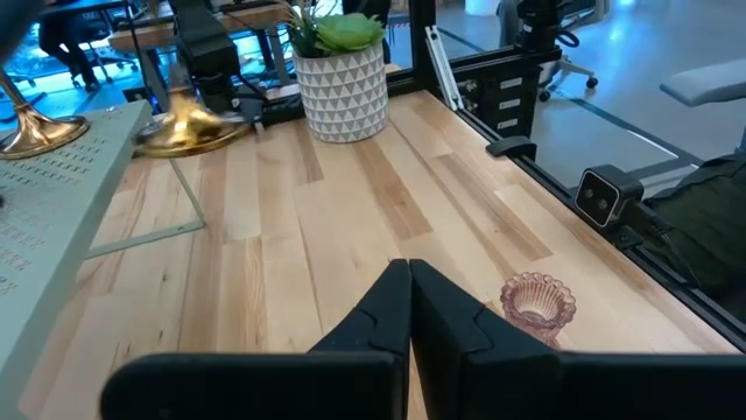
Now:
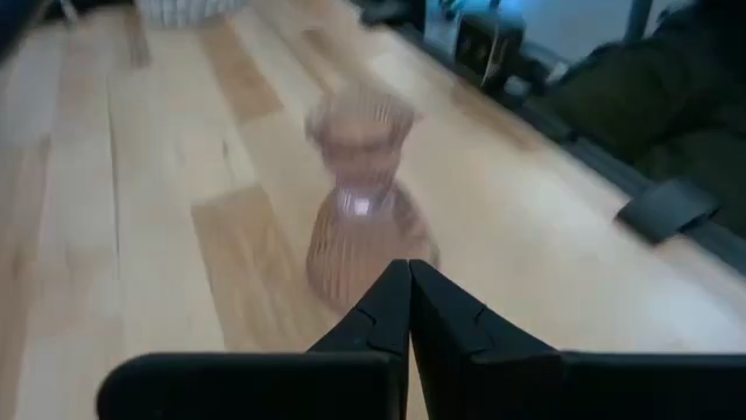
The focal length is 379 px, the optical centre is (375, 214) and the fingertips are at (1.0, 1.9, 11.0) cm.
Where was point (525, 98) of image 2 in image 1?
[641, 245]
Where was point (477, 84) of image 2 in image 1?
[595, 226]
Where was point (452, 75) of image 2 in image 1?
[573, 214]
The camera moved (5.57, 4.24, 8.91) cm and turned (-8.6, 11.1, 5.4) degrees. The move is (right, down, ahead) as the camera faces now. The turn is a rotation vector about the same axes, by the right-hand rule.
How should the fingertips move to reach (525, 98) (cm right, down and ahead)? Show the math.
Match in image 1: (641, 245)
Lens distortion: small
Corrected for the turn = (641, 245) rotated by (8.6, -11.1, -5.4) degrees = (543, 168)
Shift in y = 168 - 98 = 70 px
Pixels from centre = 168 - 214 = -46 px
Depth = (focal length * move down - pixels from centre * move ahead) / shift = (379 * 4.24 - (-46) * 8.91) / 70 = (1606.96 - (-409.86)) / 70 = 2016.82 / 70 = 28.8 cm
Right of the camera = (x - centre x) * depth / focal length = (525 - 375) * 28.8 / 379 = 11.4 cm
Down from the camera = (y - centre y) * depth / focal length = (98 - 214) * 28.8 / 379 = -8.8 cm
Offset = (right, down, depth) - fingertips = (11.4, -8.8, 28.8) - (1.0, 1.9, 11.0) = (10.4, -10.7, 17.8) cm
Would closing now pinch that exact spot? no
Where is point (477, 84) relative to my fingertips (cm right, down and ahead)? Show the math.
Match in image 1: (595, 226)
Lens distortion: small
Corrected for the turn = (595, 226) rotated by (8.6, -11.1, -5.4) degrees = (505, 154)
Shift in y = 154 - 84 = 70 px
Pixels from centre = 154 - 214 = -60 px
Depth = (focal length * move down - pixels from centre * move ahead) / shift = (379 * 4.24 - (-60) * 8.91) / 70 = (1606.96 - (-534.6)) / 70 = 2141.56 / 70 = 30.6 cm
Right of the camera = (x - centre x) * depth / focal length = (477 - 375) * 30.6 / 379 = 8.2 cm
Down from the camera = (y - centre y) * depth / focal length = (84 - 214) * 30.6 / 379 = -10.5 cm
Offset = (right, down, depth) - fingertips = (8.2, -10.5, 30.6) - (1.0, 1.9, 11.0) = (7.2, -12.4, 19.6) cm
Would closing now pinch that exact spot? no
